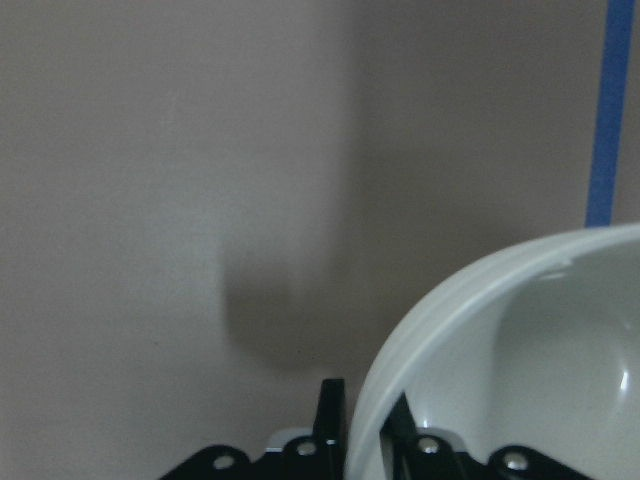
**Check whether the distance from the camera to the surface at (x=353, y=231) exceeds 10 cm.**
Yes

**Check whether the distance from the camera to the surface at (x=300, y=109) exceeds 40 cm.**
No

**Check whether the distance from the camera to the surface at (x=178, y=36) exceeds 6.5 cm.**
Yes

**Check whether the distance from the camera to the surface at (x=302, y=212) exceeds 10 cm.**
Yes

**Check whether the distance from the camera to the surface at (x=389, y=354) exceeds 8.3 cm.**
Yes

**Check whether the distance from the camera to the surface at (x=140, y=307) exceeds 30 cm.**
No

